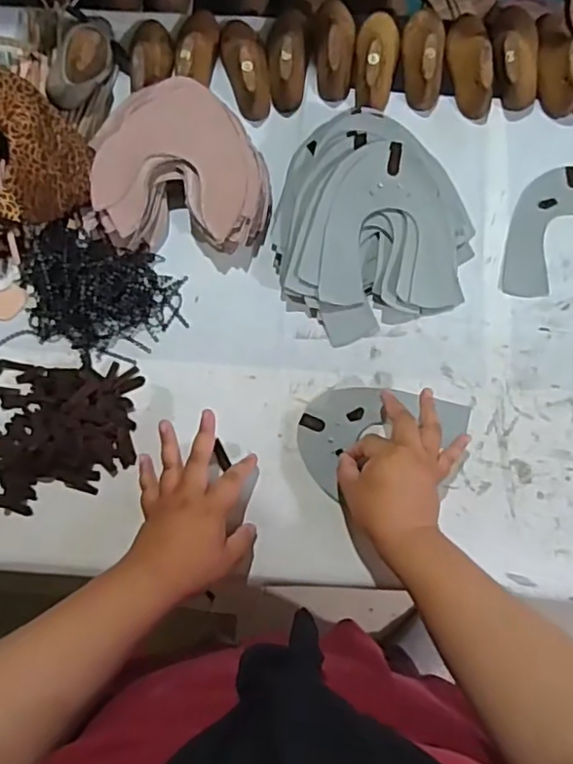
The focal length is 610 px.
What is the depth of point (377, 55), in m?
0.710
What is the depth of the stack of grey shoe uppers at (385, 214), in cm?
67.2
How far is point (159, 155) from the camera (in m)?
0.660
